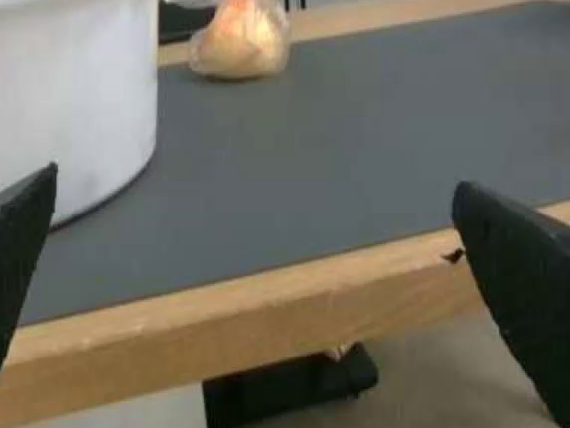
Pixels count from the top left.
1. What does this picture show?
A grey tabletop with a wooden edge holds a large white container and a clear plastic bag with something yellowish-orange inside, with dark gripper fingers at the left and right.
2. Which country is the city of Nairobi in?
Nairobi is in Kenya.
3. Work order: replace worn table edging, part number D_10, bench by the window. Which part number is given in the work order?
The part number is D_10.
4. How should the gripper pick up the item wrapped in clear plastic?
Gently, with a light squeeze.
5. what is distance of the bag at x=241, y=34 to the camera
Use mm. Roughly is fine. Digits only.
426
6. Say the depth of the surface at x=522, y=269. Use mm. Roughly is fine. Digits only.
104
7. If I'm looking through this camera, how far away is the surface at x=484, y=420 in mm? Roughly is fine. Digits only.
1237
